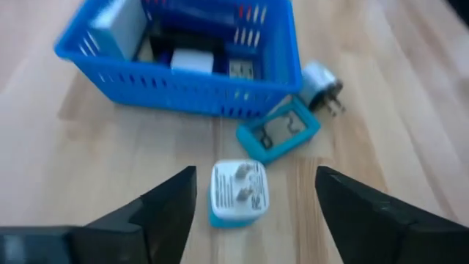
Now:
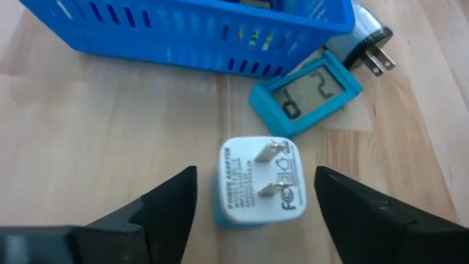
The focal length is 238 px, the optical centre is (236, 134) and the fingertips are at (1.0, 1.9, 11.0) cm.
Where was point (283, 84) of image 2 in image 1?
[262, 123]
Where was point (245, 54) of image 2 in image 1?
[232, 103]
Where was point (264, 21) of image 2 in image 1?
[242, 85]
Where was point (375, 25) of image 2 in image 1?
[330, 79]
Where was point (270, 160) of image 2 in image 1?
[245, 176]
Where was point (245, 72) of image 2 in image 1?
[233, 115]
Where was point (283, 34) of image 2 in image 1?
[256, 92]
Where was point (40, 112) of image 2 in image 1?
[85, 145]
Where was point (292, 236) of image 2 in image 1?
[262, 233]
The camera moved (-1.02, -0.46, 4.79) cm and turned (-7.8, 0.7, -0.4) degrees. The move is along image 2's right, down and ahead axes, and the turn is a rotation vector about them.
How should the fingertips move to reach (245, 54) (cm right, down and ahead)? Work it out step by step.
Same point in image 1: (232, 103)
Lens distortion: small
With the camera's turn undone = (232, 103) rotated by (7.8, -0.7, 0.4) degrees = (229, 69)
Disparity in x = 229 - 245 = -16 px
Pixels from centre = 229 - 236 = -7 px
Depth = (focal length · move right - pixels from centre · move ahead) / disparity = (238 · (-1.02) - (-7) · 4.79) / (-16) = (-242.76 - (-33.53)) / (-16) = -209.23 / (-16) = 13.1 cm
Right of the camera = (x - centre x) · depth / focal length = (245 - 236) · 13.1 / 238 = 0.5 cm
Down from the camera = (y - centre y) · depth / focal length = (54 - 134) · 13.1 / 238 = -4.4 cm
Offset = (right, down, depth) - fingertips = (0.5, -4.4, 13.1) - (1.0, 1.9, 11.0) = (-0.5, -6.3, 2.1) cm
Between the fingers? no
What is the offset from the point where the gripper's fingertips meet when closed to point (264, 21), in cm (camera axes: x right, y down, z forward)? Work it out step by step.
Same point in image 1: (242, 85)
Lens distortion: small
With the camera's turn undone = (242, 85) rotated by (7.8, -0.7, 0.4) degrees = (240, 50)
Disparity in y = 50 - 21 = 29 px
Pixels from centre = 50 - 134 = -84 px
Depth = (focal length · move down - pixels from centre · move ahead) / disparity = (238 · (-0.46) - (-84) · 4.79) / 29 = (-109.48 - (-402.36)) / 29 = 292.88 / 29 = 10.1 cm
Right of the camera = (x - centre x) · depth / focal length = (264 - 236) · 10.1 / 238 = 1.2 cm
Down from the camera = (y - centre y) · depth / focal length = (21 - 134) · 10.1 / 238 = -4.8 cm
Offset = (right, down, depth) - fingertips = (1.2, -4.8, 10.1) - (1.0, 1.9, 11.0) = (0.2, -6.7, -0.9) cm
Between the fingers? no
